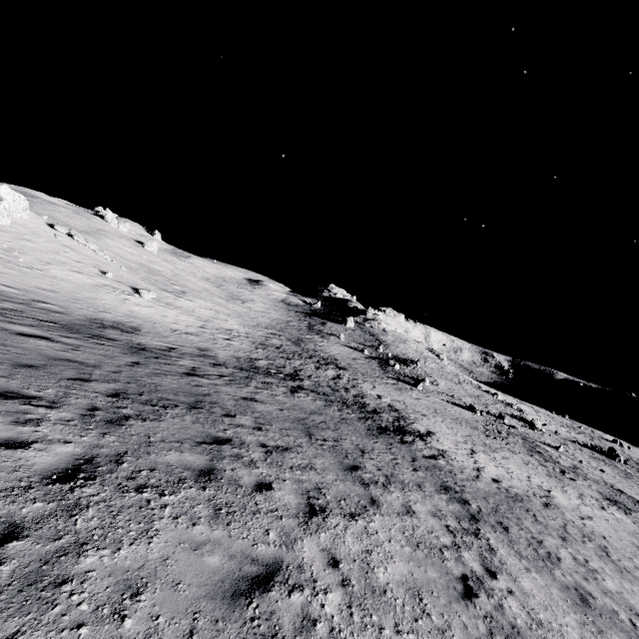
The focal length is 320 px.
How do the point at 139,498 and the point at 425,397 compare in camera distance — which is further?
the point at 425,397

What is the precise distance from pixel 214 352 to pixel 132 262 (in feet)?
115

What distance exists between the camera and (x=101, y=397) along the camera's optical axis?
308 inches

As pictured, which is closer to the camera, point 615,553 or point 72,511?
point 72,511

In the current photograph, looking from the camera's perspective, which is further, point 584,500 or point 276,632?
point 584,500

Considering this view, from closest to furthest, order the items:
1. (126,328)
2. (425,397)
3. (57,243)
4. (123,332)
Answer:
(123,332) < (126,328) < (57,243) < (425,397)

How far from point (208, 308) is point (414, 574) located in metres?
44.8

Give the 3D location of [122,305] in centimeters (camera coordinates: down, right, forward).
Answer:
(-116, -1584, 2567)

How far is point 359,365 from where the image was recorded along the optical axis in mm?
46156

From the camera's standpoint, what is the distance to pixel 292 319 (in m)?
74.5

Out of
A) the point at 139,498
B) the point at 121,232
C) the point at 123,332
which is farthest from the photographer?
the point at 121,232

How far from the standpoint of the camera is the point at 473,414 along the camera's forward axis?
38094mm

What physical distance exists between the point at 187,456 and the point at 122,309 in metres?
22.4

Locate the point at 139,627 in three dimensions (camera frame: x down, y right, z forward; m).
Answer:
(2.80, -1.64, 2.91)

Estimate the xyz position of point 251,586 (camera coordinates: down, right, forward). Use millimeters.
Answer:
(3225, -826, 3857)

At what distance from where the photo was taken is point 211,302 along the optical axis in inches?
2110

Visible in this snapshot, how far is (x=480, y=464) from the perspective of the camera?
17.7 m

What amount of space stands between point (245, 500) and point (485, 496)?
35.2 ft

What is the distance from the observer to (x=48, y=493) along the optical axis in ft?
13.3

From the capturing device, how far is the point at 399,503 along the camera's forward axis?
27.4 ft

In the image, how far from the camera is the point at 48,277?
2291cm

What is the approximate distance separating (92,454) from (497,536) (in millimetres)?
10241

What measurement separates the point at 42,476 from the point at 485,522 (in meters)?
11.0
